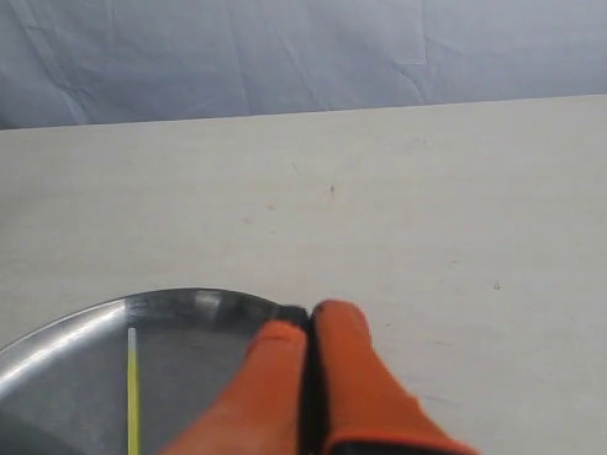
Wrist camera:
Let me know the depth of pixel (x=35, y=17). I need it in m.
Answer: Approximately 0.697 m
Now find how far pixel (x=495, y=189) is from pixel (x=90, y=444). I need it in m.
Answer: Approximately 0.345 m
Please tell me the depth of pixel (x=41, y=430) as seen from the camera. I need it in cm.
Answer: Approximately 35.5 cm
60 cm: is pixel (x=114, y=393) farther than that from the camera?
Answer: No
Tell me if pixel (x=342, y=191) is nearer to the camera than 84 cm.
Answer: Yes
